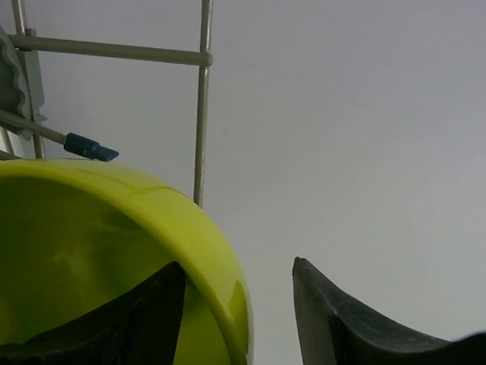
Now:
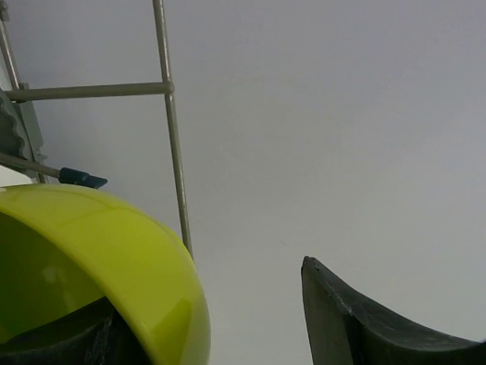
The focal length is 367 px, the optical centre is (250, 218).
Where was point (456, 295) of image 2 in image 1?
[425, 300]
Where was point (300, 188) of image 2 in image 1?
[294, 183]
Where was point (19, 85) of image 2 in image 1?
[26, 31]
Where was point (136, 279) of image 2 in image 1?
moved
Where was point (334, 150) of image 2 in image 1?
[334, 149]
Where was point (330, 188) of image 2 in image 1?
[324, 186]
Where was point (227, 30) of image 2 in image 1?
[245, 8]
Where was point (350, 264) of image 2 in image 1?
[331, 263]
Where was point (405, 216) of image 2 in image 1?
[390, 221]
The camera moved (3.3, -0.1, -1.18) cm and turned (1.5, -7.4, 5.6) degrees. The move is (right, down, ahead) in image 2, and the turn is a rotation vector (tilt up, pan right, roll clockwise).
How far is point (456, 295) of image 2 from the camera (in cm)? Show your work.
Match in image 1: (425, 300)
Lens distortion: small
Without the rotation = (425, 300) rotated by (-1.5, 7.4, -5.6) degrees = (497, 295)
Shift in x = 497 − 456 = 41 px
Pixels from centre = 497 − 250 = 247 px
Depth = (focal length × move right − pixels from centre × move ahead) / shift = (367 × 3.3 − 247 × (-1.18)) / 41 = (1211.1 − (-291.46)) / 41 = 1502.56 / 41 = 36.6 cm
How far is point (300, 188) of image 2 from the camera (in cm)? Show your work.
Match in image 1: (294, 183)
Lens distortion: small
Without the rotation = (294, 183) rotated by (-1.5, 7.4, -5.6) degrees = (340, 185)
Shift in x = 340 − 300 = 40 px
Pixels from centre = 340 − 250 = 90 px
Depth = (focal length × move right − pixels from centre × move ahead) / shift = (367 × 3.3 − 90 × (-1.18)) / 40 = (1211.1 − (-106.2)) / 40 = 1317.3 / 40 = 32.9 cm
